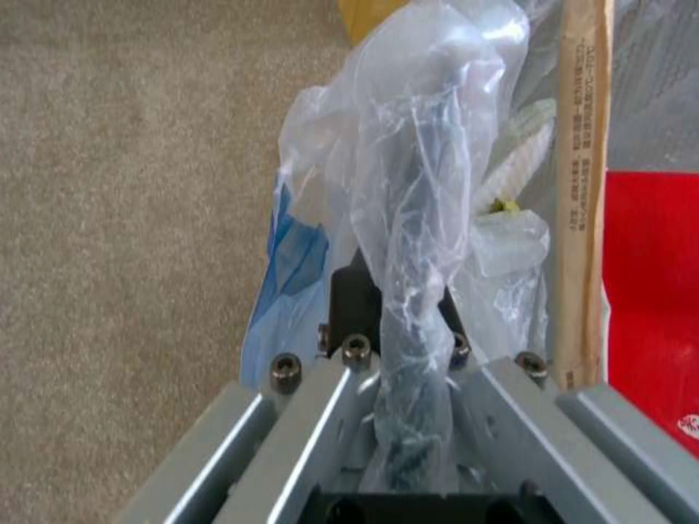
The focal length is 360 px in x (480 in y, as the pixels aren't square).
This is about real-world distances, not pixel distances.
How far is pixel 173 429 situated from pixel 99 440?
0.066m

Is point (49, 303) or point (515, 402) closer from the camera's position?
point (515, 402)

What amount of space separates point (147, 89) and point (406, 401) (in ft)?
1.648

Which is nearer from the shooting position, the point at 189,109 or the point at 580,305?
the point at 580,305

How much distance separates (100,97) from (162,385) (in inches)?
11.40

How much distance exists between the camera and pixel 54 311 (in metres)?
0.360

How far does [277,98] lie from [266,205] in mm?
131

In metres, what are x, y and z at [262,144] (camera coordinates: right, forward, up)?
(-0.118, 0.475, 0.118)

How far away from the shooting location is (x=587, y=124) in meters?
0.106

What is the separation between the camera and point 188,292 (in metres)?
0.397

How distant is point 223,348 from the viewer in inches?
15.28

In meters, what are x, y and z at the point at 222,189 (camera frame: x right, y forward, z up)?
(-0.160, 0.443, 0.068)

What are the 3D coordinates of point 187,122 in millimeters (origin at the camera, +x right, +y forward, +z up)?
(-211, 459, 136)

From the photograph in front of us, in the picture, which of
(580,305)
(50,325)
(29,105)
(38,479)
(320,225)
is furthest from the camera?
(29,105)

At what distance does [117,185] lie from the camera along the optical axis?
41.4 cm

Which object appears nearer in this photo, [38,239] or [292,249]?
[292,249]

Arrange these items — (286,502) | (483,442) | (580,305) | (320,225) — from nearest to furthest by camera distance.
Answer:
1. (286,502)
2. (483,442)
3. (580,305)
4. (320,225)

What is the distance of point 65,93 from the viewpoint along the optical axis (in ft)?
1.424

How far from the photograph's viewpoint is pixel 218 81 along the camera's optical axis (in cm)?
49.0

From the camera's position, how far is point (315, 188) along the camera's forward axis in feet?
0.515

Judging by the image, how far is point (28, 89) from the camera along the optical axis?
425 mm

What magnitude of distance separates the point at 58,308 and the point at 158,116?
0.205 m
